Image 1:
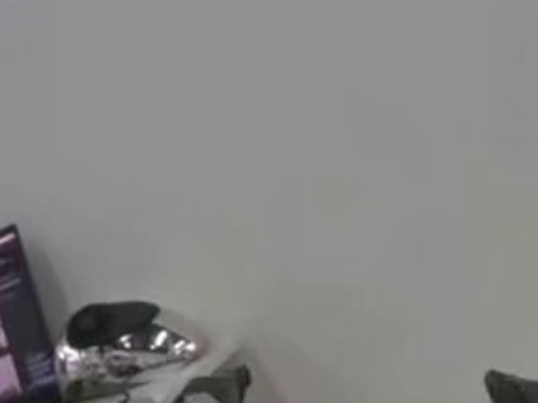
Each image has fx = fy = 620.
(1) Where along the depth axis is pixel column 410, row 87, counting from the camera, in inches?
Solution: 28.6 inches.
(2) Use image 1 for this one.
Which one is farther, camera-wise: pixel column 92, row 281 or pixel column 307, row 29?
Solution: Pixel column 92, row 281.
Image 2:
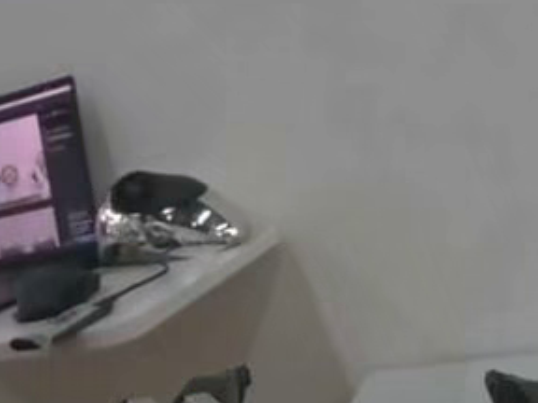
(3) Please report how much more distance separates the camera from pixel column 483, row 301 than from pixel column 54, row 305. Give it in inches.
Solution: 4.8 inches.
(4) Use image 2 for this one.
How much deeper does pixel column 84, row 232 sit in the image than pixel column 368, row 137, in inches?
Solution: 5.2 inches.
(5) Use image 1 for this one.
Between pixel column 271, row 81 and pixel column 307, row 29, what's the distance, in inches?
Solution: 3.0 inches.
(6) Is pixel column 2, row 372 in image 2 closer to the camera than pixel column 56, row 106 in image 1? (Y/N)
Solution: N.
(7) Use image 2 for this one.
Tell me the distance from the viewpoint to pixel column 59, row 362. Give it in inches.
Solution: 39.1 inches.
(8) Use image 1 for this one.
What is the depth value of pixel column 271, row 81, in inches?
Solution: 30.8 inches.
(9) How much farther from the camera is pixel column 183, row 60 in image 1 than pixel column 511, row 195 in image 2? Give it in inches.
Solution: 5.2 inches.
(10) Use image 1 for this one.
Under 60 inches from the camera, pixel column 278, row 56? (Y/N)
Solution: Y.
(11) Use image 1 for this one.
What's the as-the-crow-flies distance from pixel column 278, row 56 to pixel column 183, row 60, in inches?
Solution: 5.1 inches.
